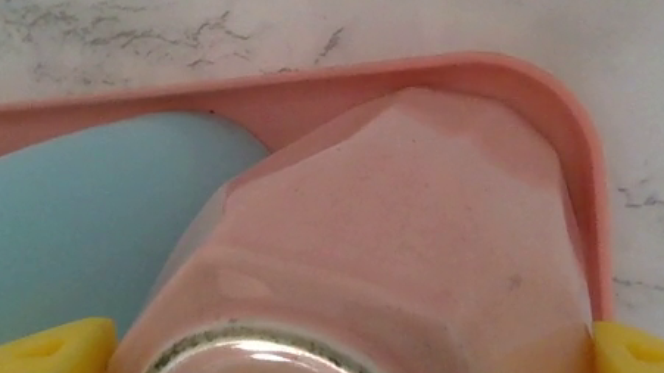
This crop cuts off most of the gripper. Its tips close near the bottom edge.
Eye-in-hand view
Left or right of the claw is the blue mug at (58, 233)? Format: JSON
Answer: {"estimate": "left"}
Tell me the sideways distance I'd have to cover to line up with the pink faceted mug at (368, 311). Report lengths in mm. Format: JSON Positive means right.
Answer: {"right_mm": 3}
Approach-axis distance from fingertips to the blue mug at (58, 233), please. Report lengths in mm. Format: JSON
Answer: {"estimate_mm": 30}
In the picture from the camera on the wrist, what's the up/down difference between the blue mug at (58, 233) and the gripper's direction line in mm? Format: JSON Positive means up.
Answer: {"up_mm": 2}
